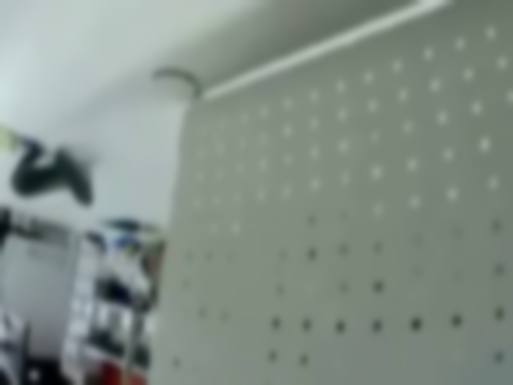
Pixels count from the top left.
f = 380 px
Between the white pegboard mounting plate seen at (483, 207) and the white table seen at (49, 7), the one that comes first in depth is the white pegboard mounting plate.
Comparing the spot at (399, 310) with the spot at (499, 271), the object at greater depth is the spot at (399, 310).
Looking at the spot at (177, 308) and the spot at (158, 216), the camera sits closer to the spot at (177, 308).
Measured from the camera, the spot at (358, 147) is 10.6 in away.
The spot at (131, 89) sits 16.0 in from the camera.
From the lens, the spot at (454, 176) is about 8.6 in away.
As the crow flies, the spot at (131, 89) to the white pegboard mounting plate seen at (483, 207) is 14.5 in.
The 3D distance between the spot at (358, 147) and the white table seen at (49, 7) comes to 11.3 in.
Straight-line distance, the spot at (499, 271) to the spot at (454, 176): 2.7 in.
